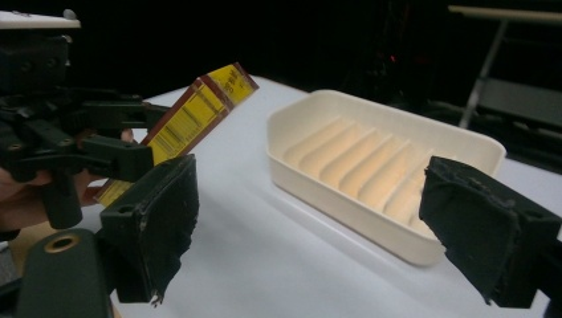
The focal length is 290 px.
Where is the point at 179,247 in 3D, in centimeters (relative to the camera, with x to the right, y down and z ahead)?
(-2.9, 2.5, 8.2)

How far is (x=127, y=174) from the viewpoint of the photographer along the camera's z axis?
164 millimetres

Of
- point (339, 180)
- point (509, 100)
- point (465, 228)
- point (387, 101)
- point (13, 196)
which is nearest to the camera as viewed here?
point (465, 228)

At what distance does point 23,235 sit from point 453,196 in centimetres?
40.5

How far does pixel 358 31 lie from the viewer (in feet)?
5.11

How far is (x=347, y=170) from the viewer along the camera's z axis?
33.9cm

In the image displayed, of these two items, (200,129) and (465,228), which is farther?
(200,129)

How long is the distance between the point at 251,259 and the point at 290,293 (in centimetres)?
5.4

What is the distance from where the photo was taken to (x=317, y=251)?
29.9 centimetres

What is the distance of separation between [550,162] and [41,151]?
2118 millimetres

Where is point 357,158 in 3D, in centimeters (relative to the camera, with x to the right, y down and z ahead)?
(9.3, 0.0, 34.8)

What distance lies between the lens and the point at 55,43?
0.668ft

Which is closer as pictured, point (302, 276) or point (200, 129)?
point (200, 129)

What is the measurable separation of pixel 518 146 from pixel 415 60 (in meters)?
0.83

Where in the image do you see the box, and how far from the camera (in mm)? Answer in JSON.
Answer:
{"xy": [192, 113], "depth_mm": 154}

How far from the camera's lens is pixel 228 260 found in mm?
289

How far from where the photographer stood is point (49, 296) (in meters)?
0.05

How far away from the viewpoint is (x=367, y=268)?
28.1 cm
